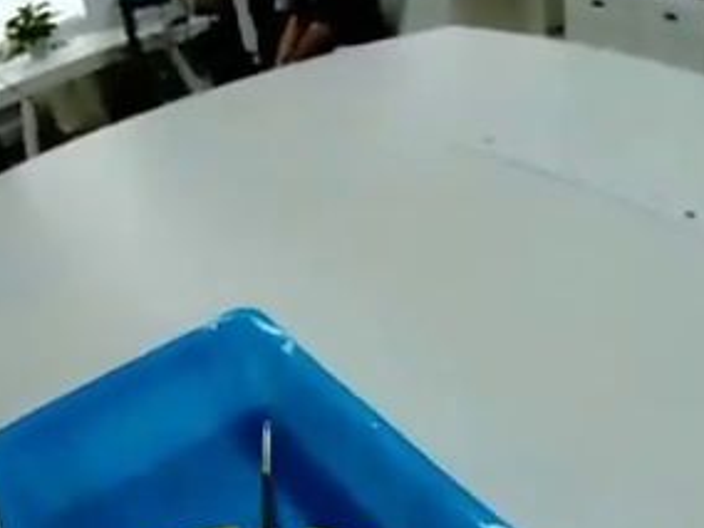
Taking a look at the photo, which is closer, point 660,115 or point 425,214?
point 425,214

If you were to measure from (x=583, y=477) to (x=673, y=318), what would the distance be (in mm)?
123

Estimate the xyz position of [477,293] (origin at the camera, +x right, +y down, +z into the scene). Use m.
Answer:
(0.071, 0.016, 0.291)

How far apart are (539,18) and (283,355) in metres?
3.680

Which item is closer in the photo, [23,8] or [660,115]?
[660,115]

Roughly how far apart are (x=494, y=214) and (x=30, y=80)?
6.034 feet

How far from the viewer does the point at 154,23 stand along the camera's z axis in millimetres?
1930

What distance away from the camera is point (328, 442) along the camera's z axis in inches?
7.10

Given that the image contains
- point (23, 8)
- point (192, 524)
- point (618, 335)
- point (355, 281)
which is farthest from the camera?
point (23, 8)

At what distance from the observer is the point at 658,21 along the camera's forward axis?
1842mm

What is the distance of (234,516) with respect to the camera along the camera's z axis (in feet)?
0.595

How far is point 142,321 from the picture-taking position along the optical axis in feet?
0.962

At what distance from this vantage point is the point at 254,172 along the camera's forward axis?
0.461 m

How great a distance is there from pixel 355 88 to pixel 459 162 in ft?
0.925

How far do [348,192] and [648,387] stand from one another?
0.266 m

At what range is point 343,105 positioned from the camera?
23.86 inches

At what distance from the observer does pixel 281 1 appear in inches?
82.53

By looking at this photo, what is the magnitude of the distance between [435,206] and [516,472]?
0.223 meters

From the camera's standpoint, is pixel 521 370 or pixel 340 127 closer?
pixel 521 370

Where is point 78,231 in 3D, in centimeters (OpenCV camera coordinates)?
(-23.0, -2.9, 40.2)

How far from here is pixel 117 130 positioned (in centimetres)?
64.9

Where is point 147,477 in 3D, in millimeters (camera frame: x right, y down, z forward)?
(-83, 90, 195)

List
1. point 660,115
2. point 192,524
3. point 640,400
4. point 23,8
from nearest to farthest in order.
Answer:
point 192,524 < point 640,400 < point 660,115 < point 23,8
